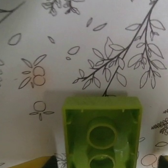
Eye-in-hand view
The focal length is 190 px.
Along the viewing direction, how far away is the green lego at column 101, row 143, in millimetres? 80 mm
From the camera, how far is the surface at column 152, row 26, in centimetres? 7 cm
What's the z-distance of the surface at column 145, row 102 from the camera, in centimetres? 9 cm
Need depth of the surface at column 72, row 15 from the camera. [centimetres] 7 cm
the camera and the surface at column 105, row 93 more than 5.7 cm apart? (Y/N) Y
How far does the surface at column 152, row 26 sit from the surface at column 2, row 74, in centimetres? 7 cm
